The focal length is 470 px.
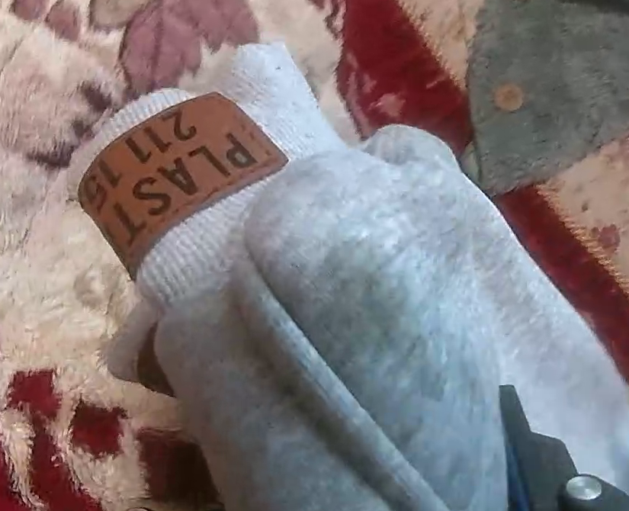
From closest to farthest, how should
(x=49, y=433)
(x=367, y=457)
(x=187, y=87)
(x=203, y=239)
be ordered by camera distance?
1. (x=367, y=457)
2. (x=203, y=239)
3. (x=49, y=433)
4. (x=187, y=87)

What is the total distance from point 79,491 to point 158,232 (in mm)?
107

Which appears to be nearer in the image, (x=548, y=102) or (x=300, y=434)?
(x=300, y=434)

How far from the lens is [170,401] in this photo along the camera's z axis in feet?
0.546

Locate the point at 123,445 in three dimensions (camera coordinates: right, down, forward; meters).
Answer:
(-0.072, 0.065, 0.148)

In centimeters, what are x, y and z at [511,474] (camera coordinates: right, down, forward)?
(3.4, 4.0, 7.2)

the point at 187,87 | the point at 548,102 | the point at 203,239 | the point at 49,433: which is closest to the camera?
the point at 203,239

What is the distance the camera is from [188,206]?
91 mm

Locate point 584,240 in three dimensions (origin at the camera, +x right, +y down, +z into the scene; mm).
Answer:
(258, -16, 397)

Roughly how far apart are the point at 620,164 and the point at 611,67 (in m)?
0.101

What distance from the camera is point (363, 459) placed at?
0.061 meters

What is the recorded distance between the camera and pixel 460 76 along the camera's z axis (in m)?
0.415

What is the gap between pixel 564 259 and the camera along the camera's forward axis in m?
0.395

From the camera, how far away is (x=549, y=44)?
0.378 m

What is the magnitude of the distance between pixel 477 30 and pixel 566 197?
18.7cm

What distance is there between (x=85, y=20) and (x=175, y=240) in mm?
187

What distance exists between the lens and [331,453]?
0.062 m

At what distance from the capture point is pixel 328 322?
66 millimetres

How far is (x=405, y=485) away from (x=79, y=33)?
239mm

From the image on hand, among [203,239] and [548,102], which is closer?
[203,239]

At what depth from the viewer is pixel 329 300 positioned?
0.066 metres

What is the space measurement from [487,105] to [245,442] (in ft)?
1.340

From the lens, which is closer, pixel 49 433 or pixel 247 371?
pixel 247 371
